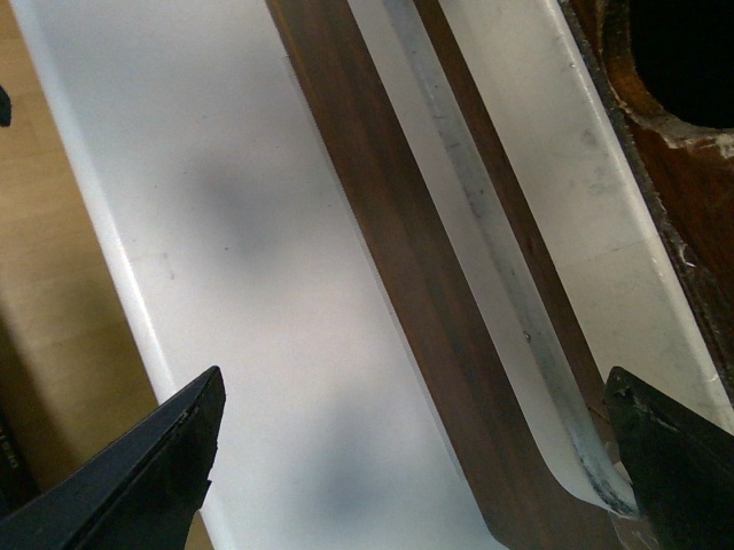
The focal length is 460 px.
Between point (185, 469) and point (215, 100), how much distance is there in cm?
21.7

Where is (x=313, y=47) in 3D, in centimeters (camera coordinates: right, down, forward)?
(-2.8, -11.9, 23.1)

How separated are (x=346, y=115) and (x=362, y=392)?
0.143 metres

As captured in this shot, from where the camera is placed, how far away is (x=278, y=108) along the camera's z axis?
10.15 inches

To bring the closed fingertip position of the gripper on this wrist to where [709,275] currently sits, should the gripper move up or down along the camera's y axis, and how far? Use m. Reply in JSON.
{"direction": "up", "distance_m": 0.024}

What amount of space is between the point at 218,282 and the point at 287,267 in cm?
3.6

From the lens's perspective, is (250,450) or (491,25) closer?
(491,25)

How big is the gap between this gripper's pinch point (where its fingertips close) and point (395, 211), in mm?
126

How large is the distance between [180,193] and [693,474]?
0.758 ft

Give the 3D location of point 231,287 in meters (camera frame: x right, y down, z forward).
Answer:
(-0.070, 0.003, 0.232)

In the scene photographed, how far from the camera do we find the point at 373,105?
197mm

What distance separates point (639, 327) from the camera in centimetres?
10.3

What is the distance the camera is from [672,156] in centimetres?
10.4

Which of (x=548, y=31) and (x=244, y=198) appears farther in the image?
(x=244, y=198)

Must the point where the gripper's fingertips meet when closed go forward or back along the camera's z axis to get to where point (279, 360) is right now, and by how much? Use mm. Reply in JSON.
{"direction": "forward", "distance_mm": 133}

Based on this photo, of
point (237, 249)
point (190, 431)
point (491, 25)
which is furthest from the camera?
point (237, 249)

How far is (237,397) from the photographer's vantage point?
0.224m

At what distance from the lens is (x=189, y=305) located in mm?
225

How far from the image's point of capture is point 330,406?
0.237m

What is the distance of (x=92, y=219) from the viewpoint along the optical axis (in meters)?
0.224

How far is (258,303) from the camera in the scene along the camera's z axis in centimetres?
23.5

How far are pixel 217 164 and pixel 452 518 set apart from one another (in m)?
0.229

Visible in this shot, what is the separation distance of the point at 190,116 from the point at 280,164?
0.172ft

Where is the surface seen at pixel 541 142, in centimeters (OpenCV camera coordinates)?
(4.1, -3.2, 10.6)

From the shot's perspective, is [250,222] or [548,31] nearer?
[548,31]

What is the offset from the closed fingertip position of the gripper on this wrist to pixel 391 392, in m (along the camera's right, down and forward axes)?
(0.005, 0.039, 0.149)

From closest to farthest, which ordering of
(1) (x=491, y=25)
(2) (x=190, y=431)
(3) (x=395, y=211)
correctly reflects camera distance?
(2) (x=190, y=431) → (1) (x=491, y=25) → (3) (x=395, y=211)
